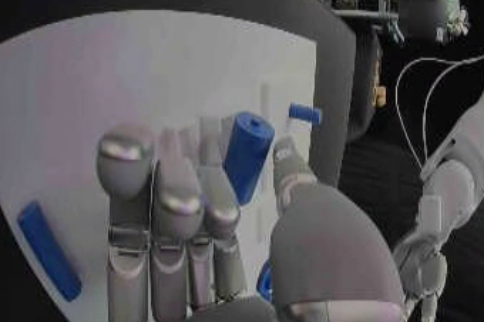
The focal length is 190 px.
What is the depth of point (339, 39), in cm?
37.5
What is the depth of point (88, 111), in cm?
8.3
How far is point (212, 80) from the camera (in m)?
0.15
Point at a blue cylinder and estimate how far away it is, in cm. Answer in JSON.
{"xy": [246, 154], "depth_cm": 14.7}
